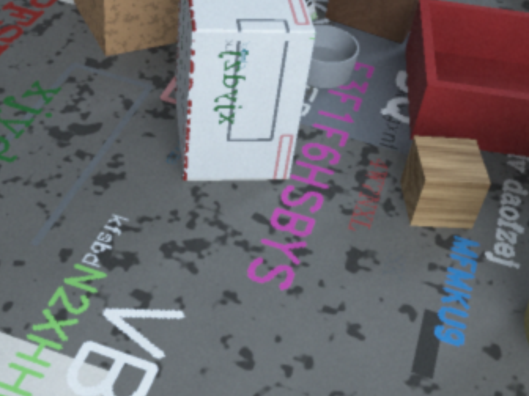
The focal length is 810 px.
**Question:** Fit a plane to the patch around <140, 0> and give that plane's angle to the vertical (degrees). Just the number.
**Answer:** 0

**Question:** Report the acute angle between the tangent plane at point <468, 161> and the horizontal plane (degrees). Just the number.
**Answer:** 0

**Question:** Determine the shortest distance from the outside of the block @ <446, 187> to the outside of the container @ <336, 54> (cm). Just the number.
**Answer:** 8

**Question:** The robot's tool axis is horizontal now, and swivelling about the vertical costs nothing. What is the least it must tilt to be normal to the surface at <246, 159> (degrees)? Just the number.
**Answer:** 0

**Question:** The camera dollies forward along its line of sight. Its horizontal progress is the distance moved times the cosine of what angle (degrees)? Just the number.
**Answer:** 45

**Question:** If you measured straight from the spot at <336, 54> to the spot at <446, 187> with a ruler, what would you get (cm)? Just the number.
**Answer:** 14

